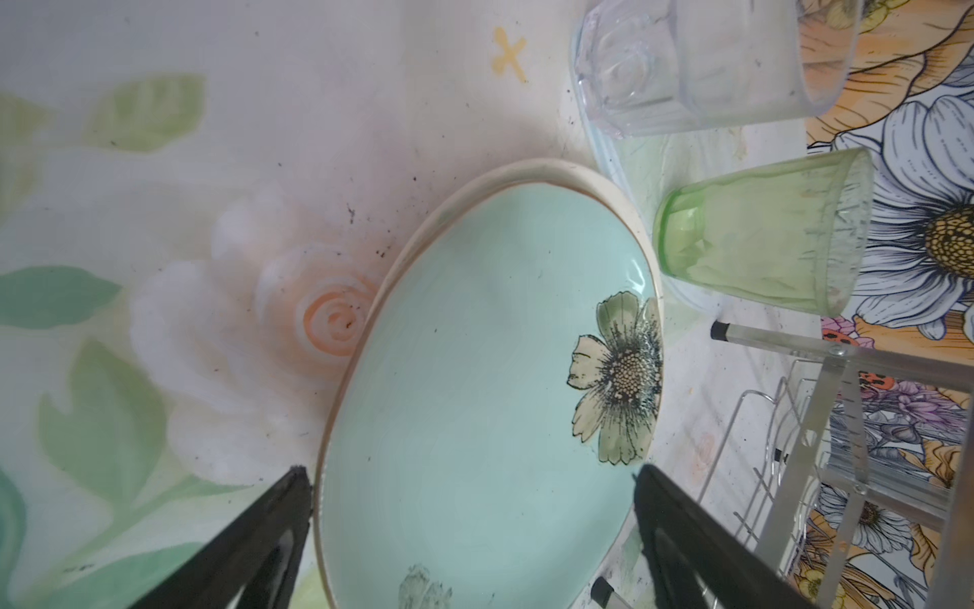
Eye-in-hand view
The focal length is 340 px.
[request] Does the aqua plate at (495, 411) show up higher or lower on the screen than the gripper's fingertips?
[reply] higher
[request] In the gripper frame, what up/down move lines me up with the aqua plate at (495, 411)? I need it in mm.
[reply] down 31mm
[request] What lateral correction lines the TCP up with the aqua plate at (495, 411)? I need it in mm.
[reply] right 11mm
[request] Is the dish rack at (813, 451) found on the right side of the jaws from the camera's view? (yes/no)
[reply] yes
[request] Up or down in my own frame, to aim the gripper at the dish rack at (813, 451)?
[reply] down
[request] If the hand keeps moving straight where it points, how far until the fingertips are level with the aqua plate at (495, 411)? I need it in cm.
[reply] 5.9cm
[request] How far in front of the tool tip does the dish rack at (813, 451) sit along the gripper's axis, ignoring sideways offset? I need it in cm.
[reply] 9.9cm
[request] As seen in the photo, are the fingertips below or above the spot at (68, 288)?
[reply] below
